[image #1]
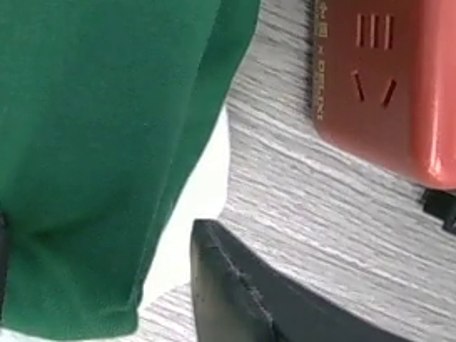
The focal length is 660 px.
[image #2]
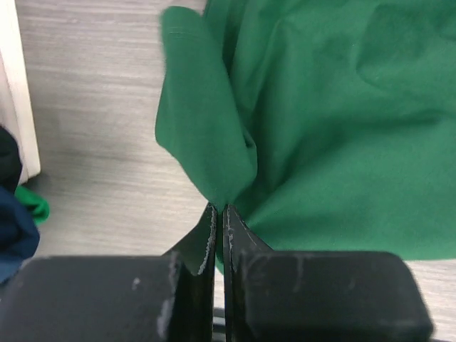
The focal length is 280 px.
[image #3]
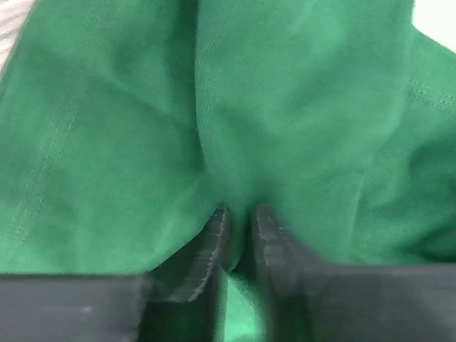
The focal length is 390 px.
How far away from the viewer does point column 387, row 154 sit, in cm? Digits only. 16.0
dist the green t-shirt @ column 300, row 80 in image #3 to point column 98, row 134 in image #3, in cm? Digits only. 7.8
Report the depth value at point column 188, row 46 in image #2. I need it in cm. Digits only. 17.9
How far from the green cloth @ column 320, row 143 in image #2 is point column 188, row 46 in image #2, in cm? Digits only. 11.5
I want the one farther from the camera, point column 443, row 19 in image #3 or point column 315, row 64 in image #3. point column 443, row 19 in image #3
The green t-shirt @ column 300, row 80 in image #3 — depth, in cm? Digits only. 12.9
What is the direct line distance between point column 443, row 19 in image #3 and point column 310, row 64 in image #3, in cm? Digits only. 7.1
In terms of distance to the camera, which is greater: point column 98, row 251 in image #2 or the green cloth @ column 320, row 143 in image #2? point column 98, row 251 in image #2
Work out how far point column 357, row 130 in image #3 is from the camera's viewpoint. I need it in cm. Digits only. 13.5
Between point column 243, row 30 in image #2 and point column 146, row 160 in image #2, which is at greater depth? point column 146, row 160 in image #2
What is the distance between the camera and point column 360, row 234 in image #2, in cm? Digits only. 21.8
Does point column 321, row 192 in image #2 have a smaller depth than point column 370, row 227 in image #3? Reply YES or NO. NO.
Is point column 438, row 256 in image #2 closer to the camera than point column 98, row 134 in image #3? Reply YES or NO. NO.
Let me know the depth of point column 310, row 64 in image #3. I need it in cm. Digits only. 12.9
